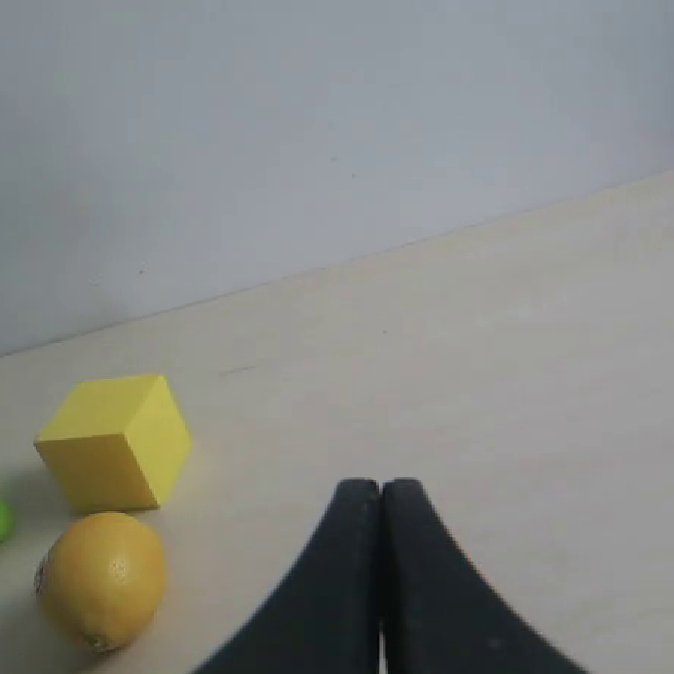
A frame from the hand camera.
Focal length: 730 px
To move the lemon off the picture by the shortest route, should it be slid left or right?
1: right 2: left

2

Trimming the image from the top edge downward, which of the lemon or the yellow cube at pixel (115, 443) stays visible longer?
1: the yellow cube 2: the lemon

2

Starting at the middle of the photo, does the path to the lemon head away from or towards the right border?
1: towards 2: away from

2

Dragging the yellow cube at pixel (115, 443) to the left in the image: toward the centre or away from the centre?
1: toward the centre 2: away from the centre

2

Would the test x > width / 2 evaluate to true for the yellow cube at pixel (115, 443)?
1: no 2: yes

1

